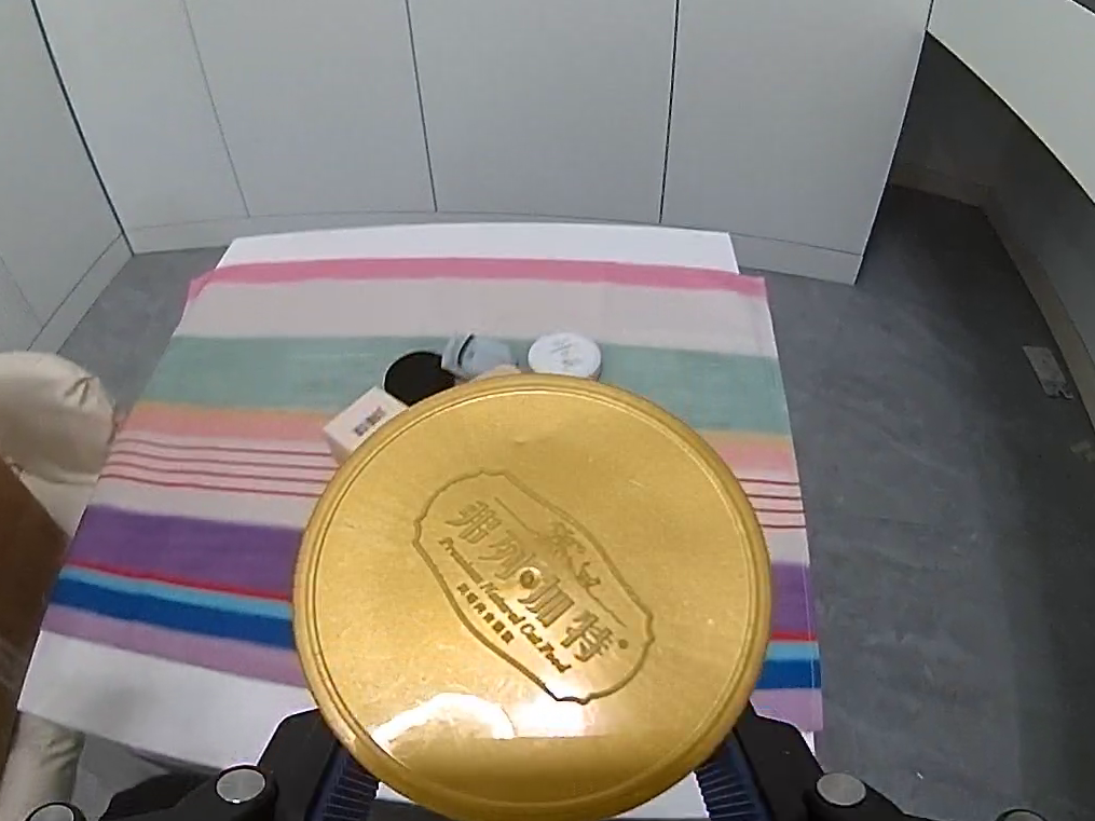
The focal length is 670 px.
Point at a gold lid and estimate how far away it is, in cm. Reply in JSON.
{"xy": [532, 614], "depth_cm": 7.6}
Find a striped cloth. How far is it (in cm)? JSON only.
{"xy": [166, 624], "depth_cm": 40.5}
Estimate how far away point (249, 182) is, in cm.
129.5
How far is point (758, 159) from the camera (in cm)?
109.6
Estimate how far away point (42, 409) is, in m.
0.480
